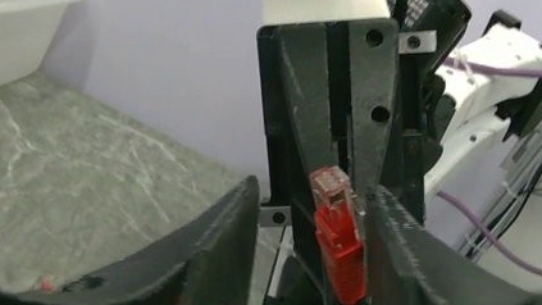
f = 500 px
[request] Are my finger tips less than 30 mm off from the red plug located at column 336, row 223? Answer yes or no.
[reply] yes
